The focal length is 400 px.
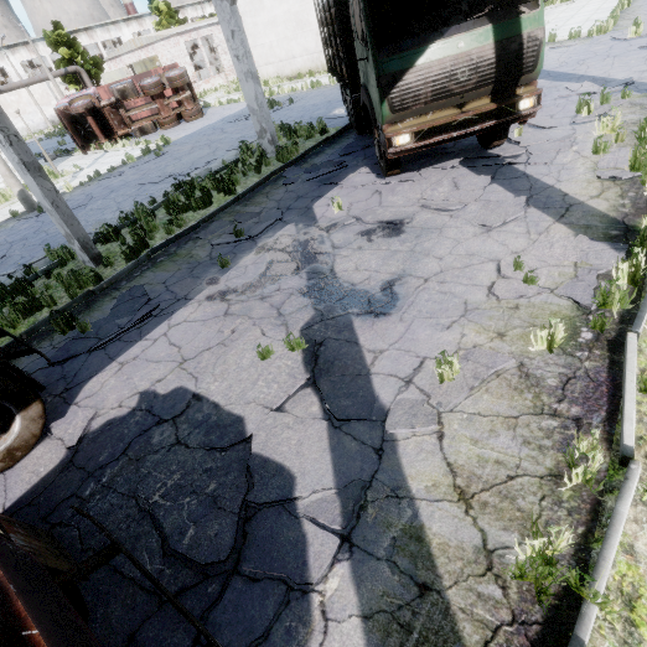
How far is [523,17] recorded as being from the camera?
659 centimetres

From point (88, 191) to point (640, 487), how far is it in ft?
64.9

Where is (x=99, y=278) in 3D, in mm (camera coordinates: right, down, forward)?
(-4848, -972, 8679)

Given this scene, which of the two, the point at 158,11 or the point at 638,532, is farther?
the point at 158,11

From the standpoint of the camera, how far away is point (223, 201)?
1115 centimetres

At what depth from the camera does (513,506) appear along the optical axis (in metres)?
3.11

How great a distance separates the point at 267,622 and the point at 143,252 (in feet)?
28.7

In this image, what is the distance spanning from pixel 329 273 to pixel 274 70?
30.3 meters

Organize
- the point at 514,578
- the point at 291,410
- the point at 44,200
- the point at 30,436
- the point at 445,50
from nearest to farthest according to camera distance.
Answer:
the point at 514,578
the point at 291,410
the point at 30,436
the point at 445,50
the point at 44,200

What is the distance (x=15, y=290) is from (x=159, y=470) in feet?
25.6

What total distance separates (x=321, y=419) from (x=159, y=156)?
18.7m

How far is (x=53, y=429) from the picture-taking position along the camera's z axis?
17.2ft

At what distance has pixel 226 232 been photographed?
9215 mm

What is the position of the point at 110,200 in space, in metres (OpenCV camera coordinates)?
(-7.76, -4.49, 14.66)

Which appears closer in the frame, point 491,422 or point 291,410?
point 491,422

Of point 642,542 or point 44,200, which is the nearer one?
point 642,542

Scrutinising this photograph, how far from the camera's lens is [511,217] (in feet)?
21.0

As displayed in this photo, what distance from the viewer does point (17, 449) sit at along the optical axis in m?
4.94

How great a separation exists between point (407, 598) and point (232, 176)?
11407 millimetres

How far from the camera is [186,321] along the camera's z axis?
6.60 m

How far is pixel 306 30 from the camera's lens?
27145 mm

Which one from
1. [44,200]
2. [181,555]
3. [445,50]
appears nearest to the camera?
[181,555]

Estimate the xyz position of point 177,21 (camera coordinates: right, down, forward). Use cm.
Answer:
(-1834, -3799, 5076)
